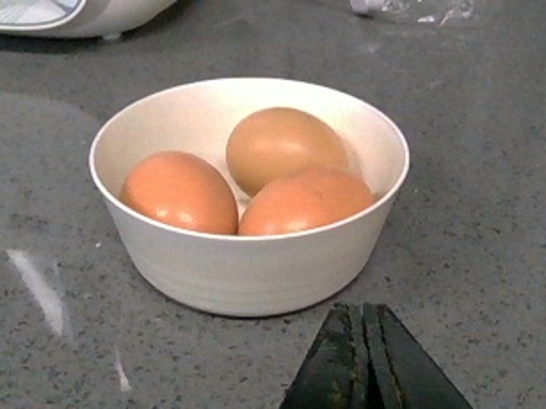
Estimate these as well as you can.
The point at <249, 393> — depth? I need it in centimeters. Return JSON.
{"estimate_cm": 23.1}

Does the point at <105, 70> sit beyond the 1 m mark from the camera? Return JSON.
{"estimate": false}

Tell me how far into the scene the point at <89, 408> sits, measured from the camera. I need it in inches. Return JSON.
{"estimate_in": 8.9}

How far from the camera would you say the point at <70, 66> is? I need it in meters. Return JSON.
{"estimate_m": 0.446}

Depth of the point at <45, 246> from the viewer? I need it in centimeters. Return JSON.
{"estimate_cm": 29.4}

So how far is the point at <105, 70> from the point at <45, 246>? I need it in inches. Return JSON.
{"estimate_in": 7.1}

